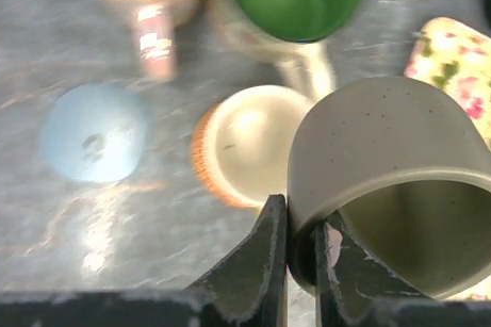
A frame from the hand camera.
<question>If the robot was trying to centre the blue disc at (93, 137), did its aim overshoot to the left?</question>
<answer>No</answer>
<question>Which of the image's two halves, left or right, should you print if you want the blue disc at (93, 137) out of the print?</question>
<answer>Right</answer>
